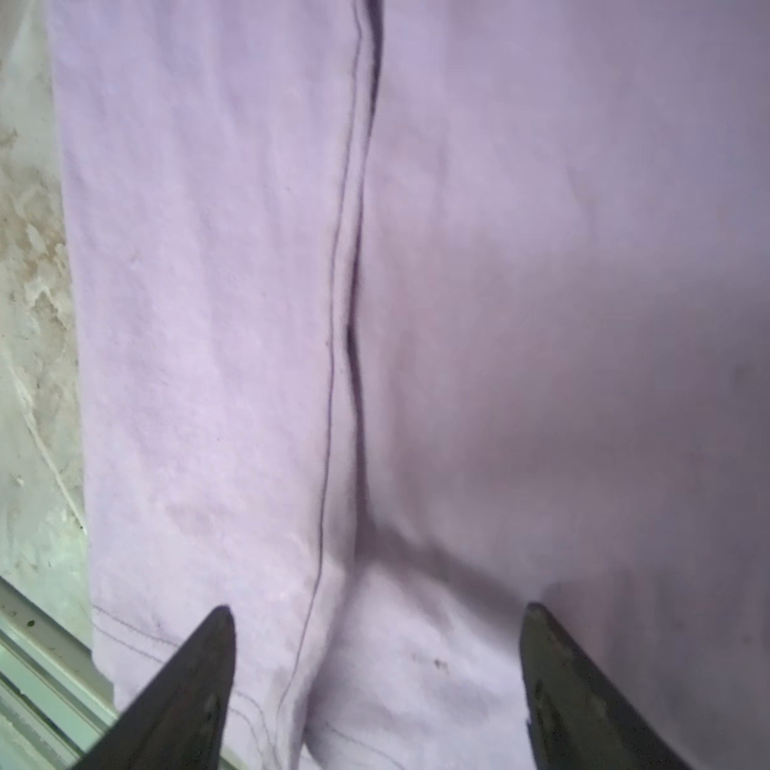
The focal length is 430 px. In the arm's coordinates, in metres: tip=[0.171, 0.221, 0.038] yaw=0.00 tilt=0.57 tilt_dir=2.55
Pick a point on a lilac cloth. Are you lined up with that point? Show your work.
Lilac cloth: pixel (650, 407)
Going straight down, the gripper lands at: (413, 571)
Error right in the image ≈ 0.049 m
Error up in the image ≈ 0.046 m
Image right, in the arm's axes = (cos(yaw), sin(yaw)) = (cos(0.00), sin(0.00)) = (1.000, 0.000)
Image up, in the arm's axes = (-sin(yaw), cos(yaw)) = (0.000, 1.000)
Move = error right × image right + error up × image up = 0.049 × (1.000, 0.000) + 0.046 × (0.000, 1.000) = (0.049, 0.046) m
Goal = tip + move = (0.171, 0.221) + (0.049, 0.046) = (0.220, 0.267) m
Distance to move = √(0.049² + 0.046²) = 0.067 m
Lined up (within 0.02 m)? 0.067 ≥ 0.02, so no
